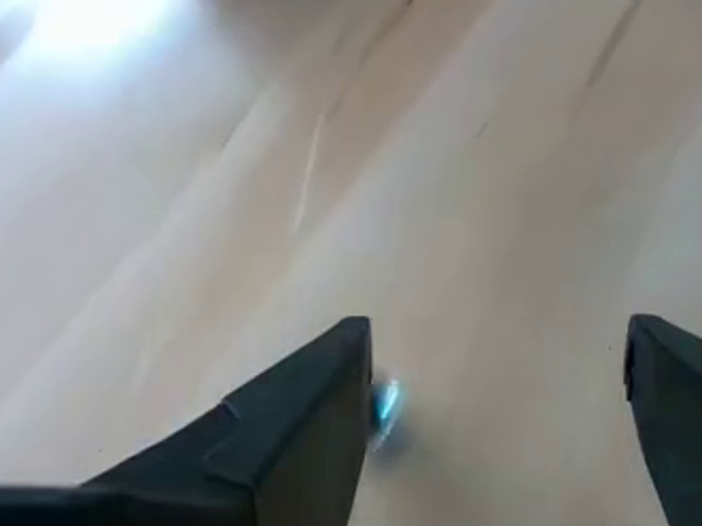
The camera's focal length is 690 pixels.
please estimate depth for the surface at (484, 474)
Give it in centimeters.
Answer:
About 16.4 centimeters
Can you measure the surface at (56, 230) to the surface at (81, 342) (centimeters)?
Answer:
About 3.8 centimeters
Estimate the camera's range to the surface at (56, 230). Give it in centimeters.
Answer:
About 21.4 centimeters
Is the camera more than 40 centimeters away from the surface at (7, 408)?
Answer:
No
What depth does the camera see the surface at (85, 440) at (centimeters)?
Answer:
About 18.7 centimeters
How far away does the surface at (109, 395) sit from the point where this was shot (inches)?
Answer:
About 7.5 inches
